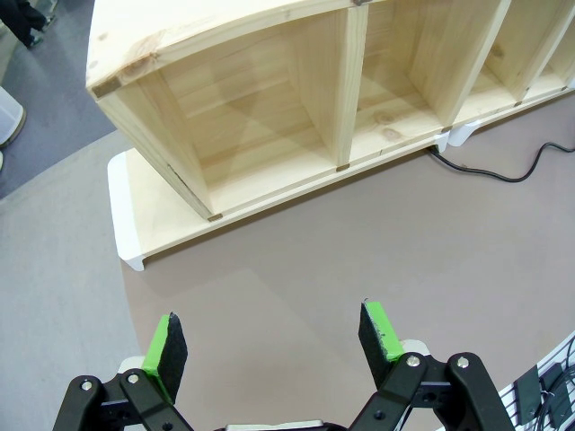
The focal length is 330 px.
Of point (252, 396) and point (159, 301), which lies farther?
point (159, 301)

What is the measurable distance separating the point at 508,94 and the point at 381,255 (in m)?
0.383

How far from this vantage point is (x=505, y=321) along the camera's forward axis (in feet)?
1.339

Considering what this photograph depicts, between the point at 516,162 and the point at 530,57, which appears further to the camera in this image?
the point at 516,162

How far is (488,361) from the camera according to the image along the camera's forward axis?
39.2 centimetres

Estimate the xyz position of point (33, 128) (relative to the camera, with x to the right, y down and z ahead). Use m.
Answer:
(-1.817, -0.655, 1.765)

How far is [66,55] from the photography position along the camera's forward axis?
1.941m

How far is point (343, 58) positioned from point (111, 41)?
19.4cm

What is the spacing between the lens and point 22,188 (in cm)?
166.3

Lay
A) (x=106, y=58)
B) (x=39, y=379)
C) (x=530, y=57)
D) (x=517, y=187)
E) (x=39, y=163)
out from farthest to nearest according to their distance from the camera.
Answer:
(x=39, y=163) → (x=39, y=379) → (x=517, y=187) → (x=530, y=57) → (x=106, y=58)

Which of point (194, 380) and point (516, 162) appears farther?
point (516, 162)

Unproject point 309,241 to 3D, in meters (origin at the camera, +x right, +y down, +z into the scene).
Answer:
(0.033, 0.031, 0.483)

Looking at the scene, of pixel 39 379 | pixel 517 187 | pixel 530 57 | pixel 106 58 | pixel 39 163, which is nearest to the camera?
pixel 106 58

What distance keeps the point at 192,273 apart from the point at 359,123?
1.122ft

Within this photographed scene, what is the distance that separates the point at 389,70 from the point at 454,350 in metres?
0.457

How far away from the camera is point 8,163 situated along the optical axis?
1.737 meters

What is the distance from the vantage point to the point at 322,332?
438 mm

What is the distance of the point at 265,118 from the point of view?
0.484m

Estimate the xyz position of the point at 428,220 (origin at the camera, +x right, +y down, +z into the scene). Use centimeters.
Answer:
(21.9, 0.0, 47.5)

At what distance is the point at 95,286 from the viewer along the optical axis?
1.373 m

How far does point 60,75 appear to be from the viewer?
1.875 m

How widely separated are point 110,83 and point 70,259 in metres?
1.642

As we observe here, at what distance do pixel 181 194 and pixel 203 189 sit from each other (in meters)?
0.075
